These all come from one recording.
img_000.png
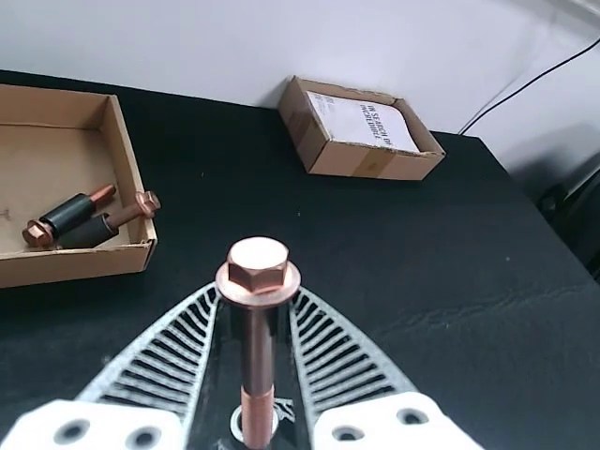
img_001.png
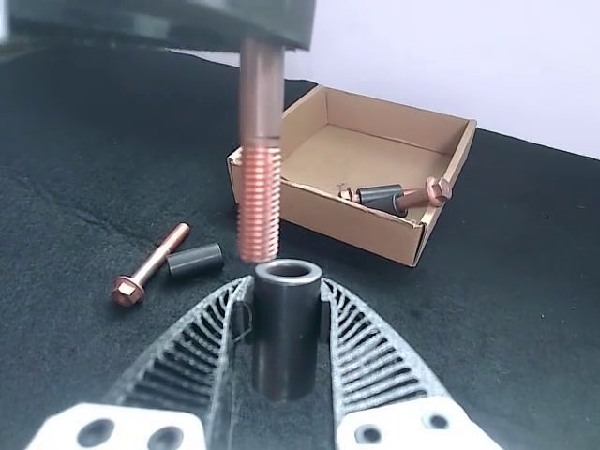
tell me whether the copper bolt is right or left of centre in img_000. Left
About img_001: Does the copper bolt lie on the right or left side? Right
